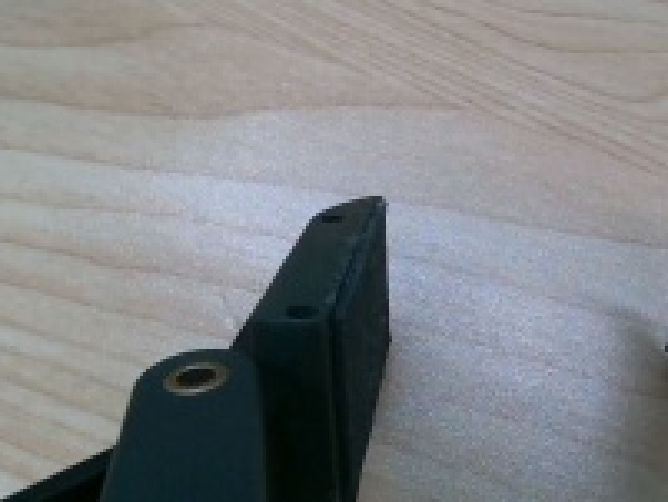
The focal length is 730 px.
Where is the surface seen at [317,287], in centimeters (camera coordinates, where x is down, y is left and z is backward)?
(0.4, 0.1, -7.7)

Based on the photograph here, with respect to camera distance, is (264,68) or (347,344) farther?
(264,68)

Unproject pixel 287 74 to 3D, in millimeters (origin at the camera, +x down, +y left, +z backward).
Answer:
(-34, 8, -143)

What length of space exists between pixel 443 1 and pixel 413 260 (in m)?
0.062

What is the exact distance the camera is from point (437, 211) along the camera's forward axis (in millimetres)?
123

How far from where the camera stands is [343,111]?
0.136m

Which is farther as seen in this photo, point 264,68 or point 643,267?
point 264,68

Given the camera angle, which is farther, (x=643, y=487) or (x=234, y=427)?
(x=643, y=487)

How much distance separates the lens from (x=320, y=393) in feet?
0.237

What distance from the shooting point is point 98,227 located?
0.426ft

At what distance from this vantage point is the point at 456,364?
0.359 feet

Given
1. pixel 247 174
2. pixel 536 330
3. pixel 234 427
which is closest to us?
pixel 234 427

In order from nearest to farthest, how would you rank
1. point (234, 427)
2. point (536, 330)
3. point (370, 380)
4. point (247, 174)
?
point (234, 427), point (370, 380), point (536, 330), point (247, 174)

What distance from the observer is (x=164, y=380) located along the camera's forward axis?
71 millimetres

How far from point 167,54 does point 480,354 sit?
8.6 cm

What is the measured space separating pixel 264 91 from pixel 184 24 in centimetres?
2.5

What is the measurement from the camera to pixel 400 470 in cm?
10.3

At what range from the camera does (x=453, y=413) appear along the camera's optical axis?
0.106 m

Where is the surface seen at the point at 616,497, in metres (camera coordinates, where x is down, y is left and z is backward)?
(0.035, -0.040, -0.097)

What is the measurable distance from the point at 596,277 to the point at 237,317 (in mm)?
58

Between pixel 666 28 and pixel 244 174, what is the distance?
90 mm

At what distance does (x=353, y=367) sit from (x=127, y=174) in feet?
0.239

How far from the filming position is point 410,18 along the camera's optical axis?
0.481 feet
